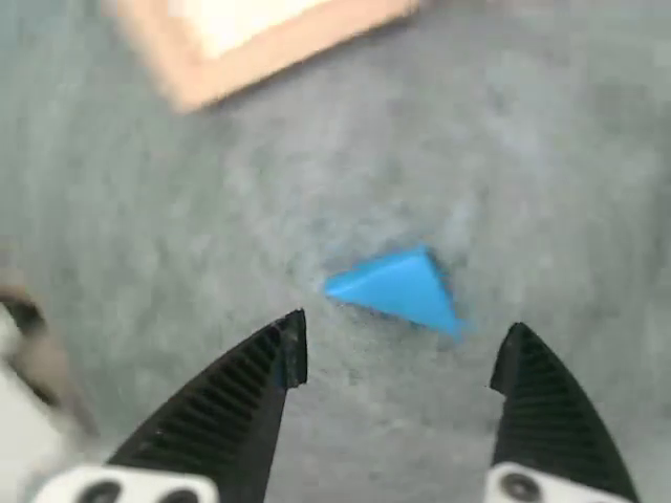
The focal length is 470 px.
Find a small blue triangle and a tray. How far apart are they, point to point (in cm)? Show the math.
Small blue triangle: pixel (404, 288), depth: about 14.5 cm
Tray: pixel (275, 44), depth: about 11.4 cm
Difference across the image: about 7.1 cm
Depth difference = 14.5 - 11.4 = 3.1 cm
Distance = sqrt(difference across the image^2 + depth difference^2) = sqrt(7.1^2 + 3.1^2) = 7.7 cm
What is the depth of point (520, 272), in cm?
14.9
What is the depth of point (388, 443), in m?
0.187
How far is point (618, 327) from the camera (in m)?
0.154
